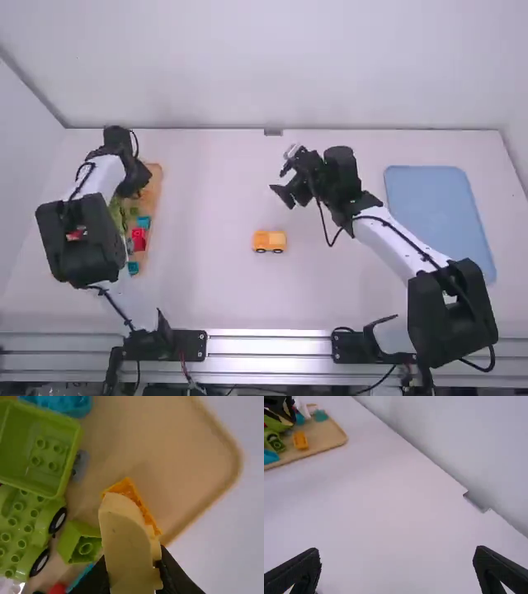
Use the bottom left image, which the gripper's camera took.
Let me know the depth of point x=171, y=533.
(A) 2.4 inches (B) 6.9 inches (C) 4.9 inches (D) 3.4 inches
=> (B) 6.9 inches
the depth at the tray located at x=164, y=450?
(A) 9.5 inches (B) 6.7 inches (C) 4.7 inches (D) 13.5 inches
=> (B) 6.7 inches
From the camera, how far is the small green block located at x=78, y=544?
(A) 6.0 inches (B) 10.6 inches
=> (A) 6.0 inches
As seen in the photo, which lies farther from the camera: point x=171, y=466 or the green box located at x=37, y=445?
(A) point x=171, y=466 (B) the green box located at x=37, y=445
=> (A) point x=171, y=466
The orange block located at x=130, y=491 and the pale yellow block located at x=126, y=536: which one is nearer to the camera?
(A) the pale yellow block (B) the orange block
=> (A) the pale yellow block
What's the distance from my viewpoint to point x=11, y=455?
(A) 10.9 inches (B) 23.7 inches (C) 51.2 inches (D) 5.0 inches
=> (D) 5.0 inches
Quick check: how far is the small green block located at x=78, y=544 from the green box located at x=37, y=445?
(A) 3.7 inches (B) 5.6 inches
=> (A) 3.7 inches
